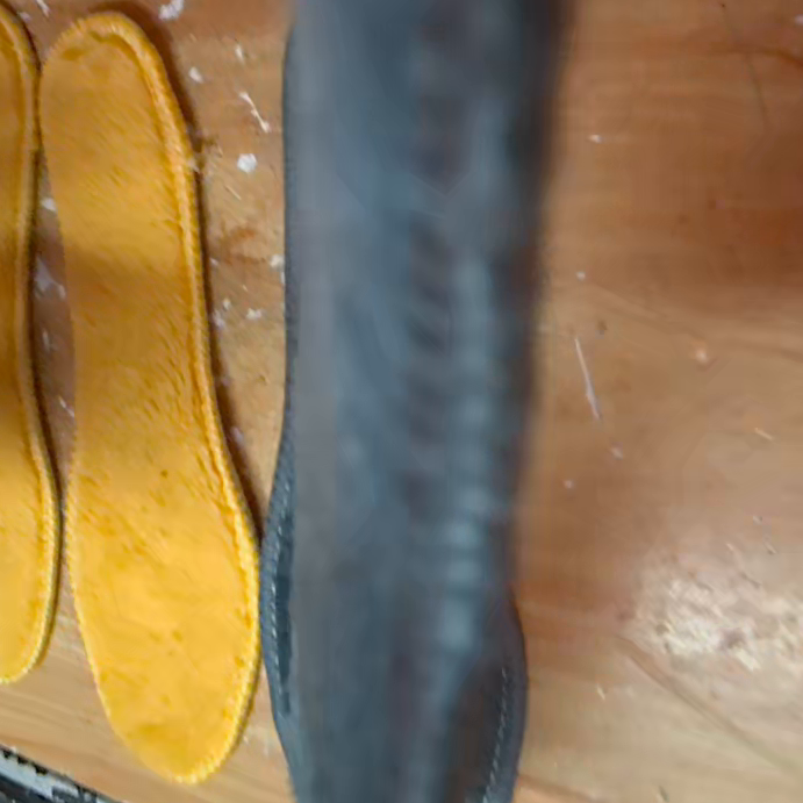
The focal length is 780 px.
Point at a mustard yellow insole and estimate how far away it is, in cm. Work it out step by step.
Position in the image: (165, 572)
Opposite edges: (74, 25), (198, 780)
Apparent size = √((198 - 74)² + (780 - 25)²) = 765 px
True size ≈ 23.6 cm
Depth = focal length × true size / apparent size = 780 × 23.6 / 765 = 24.1 cm
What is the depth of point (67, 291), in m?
0.268
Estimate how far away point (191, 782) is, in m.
0.278
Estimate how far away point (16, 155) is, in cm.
26.7
